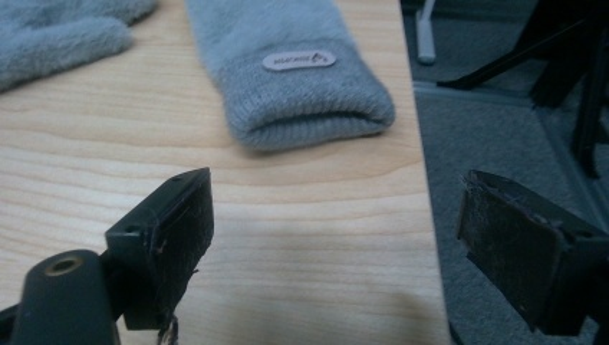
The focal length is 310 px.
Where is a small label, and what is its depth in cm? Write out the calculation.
Position in the image: (290, 61)
Opposite edges: (263, 62), (335, 57)
Size in the image = √((335 - 263)² + (62 - 57)²) = 72 px
Real size ≈ 3.7 cm
Distance from the camera = focal length × real size / size in the image = 310 × 3.7 / 72 = 15.9 cm
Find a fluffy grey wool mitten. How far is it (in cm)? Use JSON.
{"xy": [305, 95], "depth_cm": 14.2}
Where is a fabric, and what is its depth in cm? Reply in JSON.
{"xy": [59, 33], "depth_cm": 20.1}
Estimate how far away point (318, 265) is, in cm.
12.2
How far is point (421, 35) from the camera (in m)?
1.460
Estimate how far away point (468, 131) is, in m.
1.083
